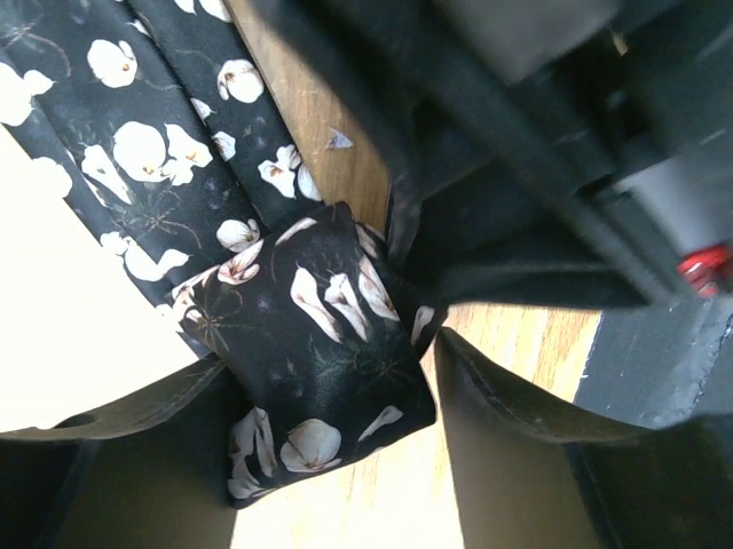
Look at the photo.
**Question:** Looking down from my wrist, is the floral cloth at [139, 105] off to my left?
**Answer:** yes

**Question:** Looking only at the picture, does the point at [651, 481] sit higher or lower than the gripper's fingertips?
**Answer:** lower

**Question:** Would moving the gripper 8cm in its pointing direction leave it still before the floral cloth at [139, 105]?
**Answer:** no

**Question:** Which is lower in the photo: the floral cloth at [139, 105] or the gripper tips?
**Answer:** the gripper tips

